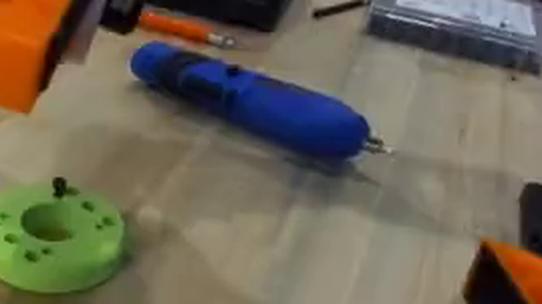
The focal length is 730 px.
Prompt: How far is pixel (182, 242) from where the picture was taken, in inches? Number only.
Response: 18.1

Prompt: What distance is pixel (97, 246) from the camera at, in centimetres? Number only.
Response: 40.3

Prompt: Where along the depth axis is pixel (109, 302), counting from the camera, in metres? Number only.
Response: 0.395

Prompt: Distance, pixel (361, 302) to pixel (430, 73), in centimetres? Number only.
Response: 40.3

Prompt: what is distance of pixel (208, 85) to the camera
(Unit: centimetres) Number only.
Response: 59.7

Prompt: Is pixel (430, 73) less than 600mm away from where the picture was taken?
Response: no

